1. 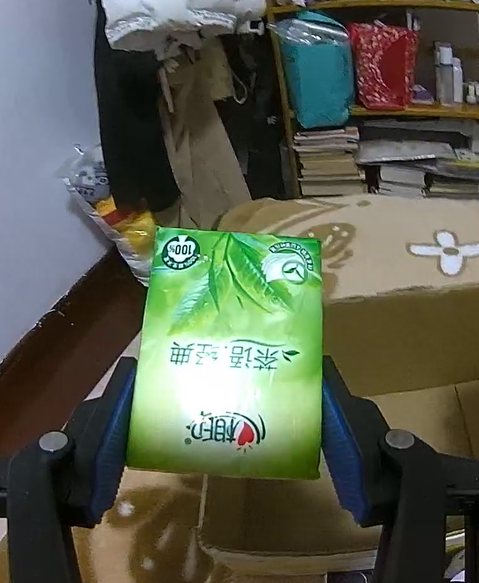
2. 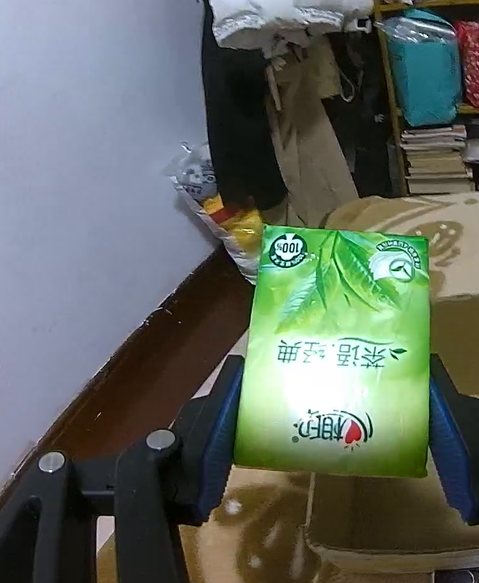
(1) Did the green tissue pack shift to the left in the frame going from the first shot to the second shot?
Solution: No
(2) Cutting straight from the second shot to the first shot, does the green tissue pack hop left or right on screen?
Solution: Left
